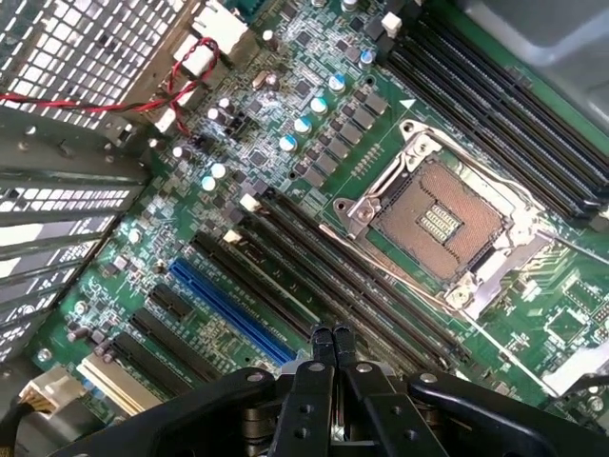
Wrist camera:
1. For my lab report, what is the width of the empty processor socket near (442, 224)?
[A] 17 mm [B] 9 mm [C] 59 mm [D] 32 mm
C
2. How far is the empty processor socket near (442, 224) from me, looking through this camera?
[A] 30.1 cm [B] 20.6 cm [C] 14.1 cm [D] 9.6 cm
B
